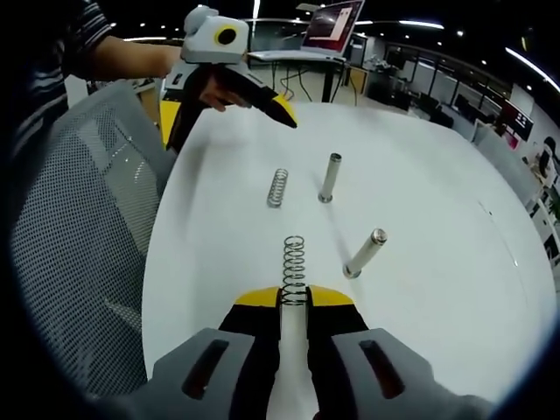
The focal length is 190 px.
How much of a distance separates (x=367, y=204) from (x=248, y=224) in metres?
0.141

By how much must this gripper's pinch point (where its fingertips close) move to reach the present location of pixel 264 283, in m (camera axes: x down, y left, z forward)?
(-0.001, 0.022, 0.017)

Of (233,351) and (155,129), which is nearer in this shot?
(233,351)

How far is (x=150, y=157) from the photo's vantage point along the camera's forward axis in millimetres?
214

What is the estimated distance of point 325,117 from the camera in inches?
15.92

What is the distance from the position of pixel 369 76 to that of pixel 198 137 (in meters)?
4.871

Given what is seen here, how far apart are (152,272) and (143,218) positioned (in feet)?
0.281

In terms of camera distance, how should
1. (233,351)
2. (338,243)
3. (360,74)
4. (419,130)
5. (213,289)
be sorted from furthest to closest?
(360,74), (419,130), (338,243), (213,289), (233,351)

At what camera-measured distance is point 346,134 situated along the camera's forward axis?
1.131 ft

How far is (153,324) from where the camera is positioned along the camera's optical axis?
0.102 meters

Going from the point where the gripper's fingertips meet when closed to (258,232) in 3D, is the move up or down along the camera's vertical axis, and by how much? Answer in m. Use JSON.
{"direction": "up", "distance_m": 0.038}

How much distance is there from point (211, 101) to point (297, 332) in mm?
311

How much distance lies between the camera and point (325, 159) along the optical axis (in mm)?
270

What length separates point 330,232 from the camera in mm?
181

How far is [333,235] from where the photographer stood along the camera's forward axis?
0.178 metres

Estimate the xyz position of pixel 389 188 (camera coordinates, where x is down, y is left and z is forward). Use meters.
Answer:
(-0.028, -0.147, 0.235)

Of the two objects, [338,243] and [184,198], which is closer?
[338,243]

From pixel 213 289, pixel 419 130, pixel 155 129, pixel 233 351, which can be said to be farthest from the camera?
pixel 419 130

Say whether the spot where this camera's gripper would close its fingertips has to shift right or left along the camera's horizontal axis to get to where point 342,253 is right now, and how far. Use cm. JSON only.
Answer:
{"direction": "right", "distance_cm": 4.8}

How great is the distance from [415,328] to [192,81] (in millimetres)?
346

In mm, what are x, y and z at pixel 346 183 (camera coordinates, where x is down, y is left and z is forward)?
(-33, -78, 235)

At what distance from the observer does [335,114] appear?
1.413 ft

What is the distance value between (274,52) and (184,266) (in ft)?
2.221

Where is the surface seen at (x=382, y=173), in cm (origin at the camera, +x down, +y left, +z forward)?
(-5.4, -14.9, 25.9)

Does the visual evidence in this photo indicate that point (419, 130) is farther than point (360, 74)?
No

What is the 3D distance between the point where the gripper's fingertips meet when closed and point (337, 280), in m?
0.044

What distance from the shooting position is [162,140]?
4.87 inches
